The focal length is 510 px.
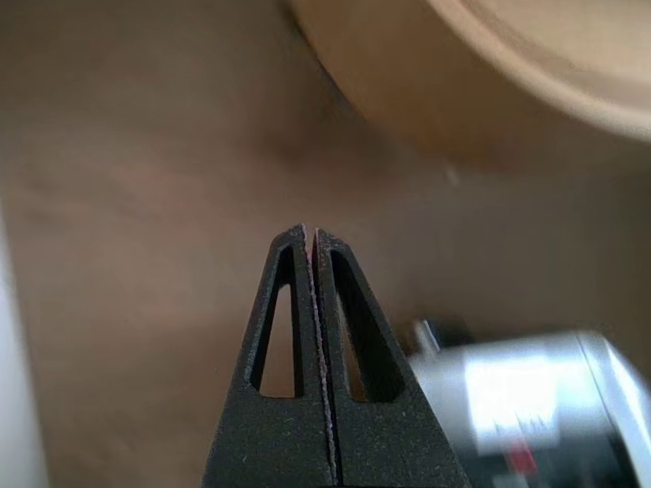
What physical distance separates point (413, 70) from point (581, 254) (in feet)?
0.654

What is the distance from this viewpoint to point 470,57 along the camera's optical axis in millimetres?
268

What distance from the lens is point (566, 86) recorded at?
26.9cm

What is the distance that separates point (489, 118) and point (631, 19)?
7.9 cm

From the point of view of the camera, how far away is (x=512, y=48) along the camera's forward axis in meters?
0.265

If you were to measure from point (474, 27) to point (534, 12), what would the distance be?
34 mm

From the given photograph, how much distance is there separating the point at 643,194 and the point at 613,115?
16.9cm

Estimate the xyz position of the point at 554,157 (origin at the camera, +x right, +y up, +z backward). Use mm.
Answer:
(137, 52, -329)

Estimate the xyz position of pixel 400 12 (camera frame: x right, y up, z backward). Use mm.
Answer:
(38, 122, -279)

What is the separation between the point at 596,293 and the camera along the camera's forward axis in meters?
0.404

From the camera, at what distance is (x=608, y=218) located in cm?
40.5

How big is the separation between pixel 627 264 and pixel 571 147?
14.9 centimetres

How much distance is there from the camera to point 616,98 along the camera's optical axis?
0.905 ft

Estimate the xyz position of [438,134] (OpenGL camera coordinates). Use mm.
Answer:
(73, 72, -350)

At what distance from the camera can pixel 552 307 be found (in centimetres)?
39.8

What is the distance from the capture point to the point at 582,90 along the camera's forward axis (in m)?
0.272

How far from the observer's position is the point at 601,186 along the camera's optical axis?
0.405 m
